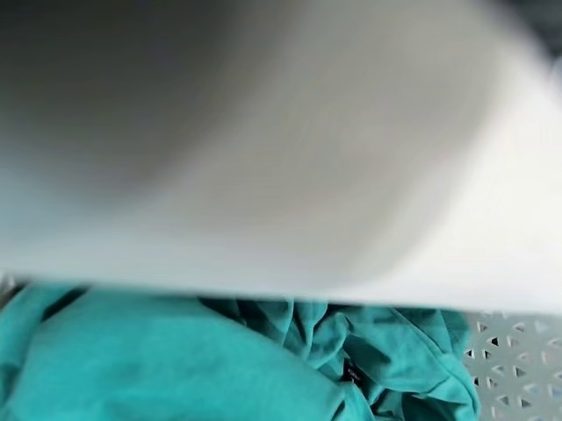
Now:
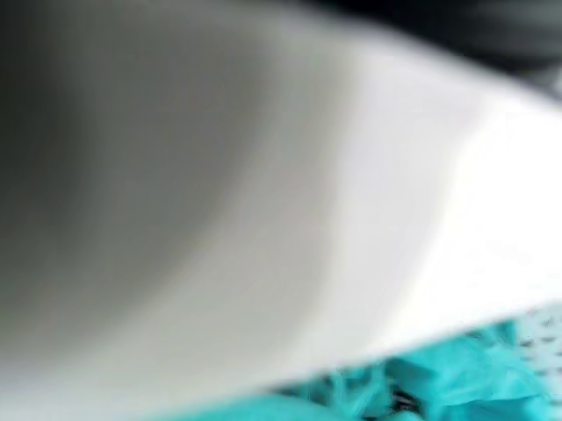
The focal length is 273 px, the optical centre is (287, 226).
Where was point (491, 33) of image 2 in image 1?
out of view
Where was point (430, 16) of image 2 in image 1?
out of view
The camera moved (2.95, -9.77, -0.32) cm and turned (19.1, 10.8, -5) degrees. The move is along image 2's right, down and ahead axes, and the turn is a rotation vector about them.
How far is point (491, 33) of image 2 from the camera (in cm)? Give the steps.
Same point in image 1: out of view, so can't triangulate
Depth ≈ 13.2 cm
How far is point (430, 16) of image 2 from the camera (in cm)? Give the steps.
Same point in image 1: out of view, so can't triangulate
Depth ≈ 12.1 cm
